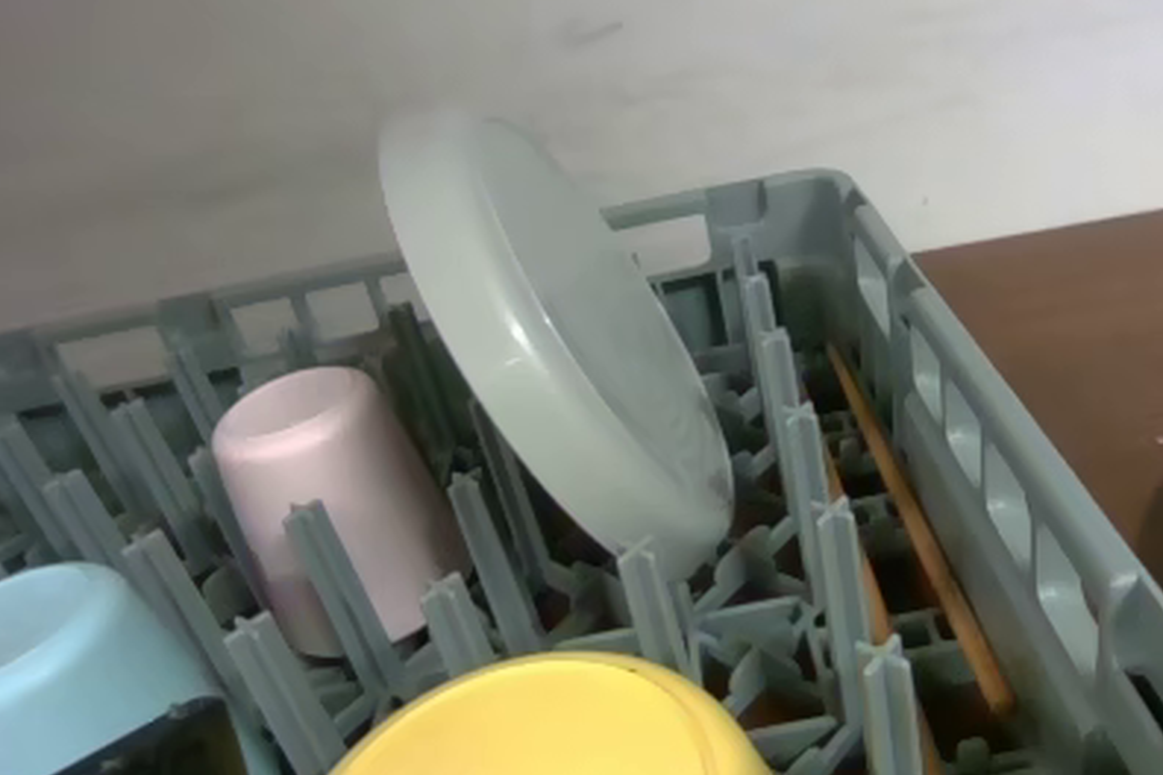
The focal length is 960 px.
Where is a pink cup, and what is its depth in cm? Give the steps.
Position in the image: (309, 435)
Edge pixels: (288, 374), (388, 635)
Span in pixels = sqrt((388 - 288)**2 + (635 - 374)**2) = 280 px
Physical span ~ 9.7 cm
Depth = focal length * physical span / span in pixels = 960 * 9.7 / 280 = 33.3 cm
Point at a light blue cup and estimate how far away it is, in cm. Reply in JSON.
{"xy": [48, 667], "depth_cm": 22.5}
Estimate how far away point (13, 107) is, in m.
0.55
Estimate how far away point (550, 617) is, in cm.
36.5
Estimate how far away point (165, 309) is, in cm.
47.4
